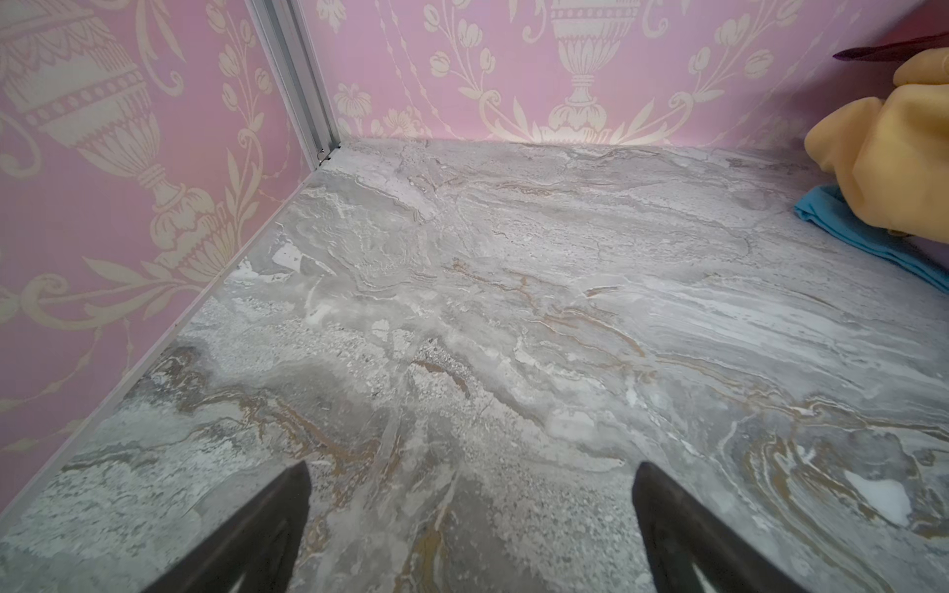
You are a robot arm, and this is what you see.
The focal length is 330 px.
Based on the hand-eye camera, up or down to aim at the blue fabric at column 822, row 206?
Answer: To be aimed dead at the blue fabric, I should move in my camera view up.
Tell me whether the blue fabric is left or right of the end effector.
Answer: In this image, the blue fabric sits on the gripper's right.
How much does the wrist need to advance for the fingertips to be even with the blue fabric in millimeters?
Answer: Projected onto the approach axis, the distance from the fingertips to the blue fabric comes to 191 mm.
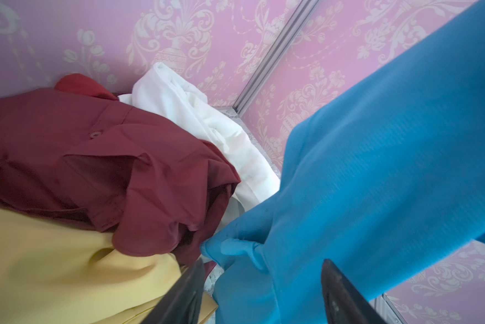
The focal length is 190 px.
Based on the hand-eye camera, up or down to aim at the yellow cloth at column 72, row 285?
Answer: To be aimed dead at the yellow cloth at column 72, row 285, I should move in my camera view down.
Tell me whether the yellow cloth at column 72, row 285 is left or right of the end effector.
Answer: In this image, the yellow cloth at column 72, row 285 sits on the gripper's left.
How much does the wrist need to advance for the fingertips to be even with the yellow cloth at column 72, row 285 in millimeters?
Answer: Projected onto the approach axis, the distance from the fingertips to the yellow cloth at column 72, row 285 comes to 31 mm.
